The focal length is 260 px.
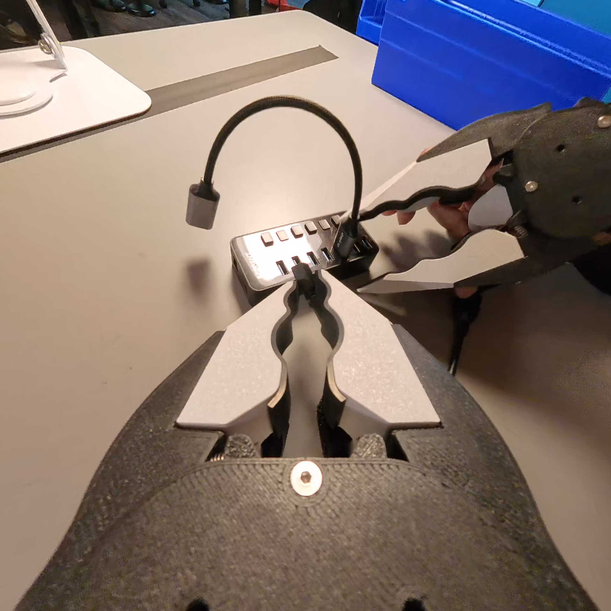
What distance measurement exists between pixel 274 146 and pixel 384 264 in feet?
0.607

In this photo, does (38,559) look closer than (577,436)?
Yes

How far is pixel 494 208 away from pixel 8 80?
455 millimetres

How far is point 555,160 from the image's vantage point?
5.65 inches

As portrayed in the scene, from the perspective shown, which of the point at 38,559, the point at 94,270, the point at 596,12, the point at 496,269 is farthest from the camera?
the point at 596,12

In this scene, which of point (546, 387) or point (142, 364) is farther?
point (546, 387)

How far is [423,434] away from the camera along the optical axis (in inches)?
2.44

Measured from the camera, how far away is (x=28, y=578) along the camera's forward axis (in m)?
0.108

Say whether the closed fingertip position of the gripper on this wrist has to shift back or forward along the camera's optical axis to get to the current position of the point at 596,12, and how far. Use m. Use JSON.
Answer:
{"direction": "forward", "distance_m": 0.328}

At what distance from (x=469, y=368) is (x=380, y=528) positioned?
0.596ft

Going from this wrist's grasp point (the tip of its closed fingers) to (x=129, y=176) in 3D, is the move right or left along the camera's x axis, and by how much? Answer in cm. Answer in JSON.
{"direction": "left", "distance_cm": 15.8}

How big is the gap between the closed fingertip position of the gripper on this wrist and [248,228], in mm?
99

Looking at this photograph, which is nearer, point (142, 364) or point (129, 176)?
point (142, 364)

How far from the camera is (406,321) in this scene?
201 millimetres

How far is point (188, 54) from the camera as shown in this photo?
1.173 ft

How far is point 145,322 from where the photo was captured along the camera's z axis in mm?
169

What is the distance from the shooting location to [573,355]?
0.210m

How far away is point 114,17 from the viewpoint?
92.03 inches

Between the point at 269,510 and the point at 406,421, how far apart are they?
3.8cm

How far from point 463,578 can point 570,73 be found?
1.463 ft

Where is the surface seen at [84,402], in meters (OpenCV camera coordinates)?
(-0.122, 0.054, 0.142)

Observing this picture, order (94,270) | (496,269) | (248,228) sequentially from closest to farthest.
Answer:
(496,269)
(94,270)
(248,228)

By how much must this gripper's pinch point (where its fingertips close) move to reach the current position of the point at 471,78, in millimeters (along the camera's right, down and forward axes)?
(209, -271, 171)

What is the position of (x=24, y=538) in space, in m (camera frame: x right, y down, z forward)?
(-0.124, 0.103, 0.113)

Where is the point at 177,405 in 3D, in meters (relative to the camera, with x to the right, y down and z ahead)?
(-0.034, 0.027, 0.069)

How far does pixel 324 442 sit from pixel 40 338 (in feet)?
0.592

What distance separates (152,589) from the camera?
38 mm
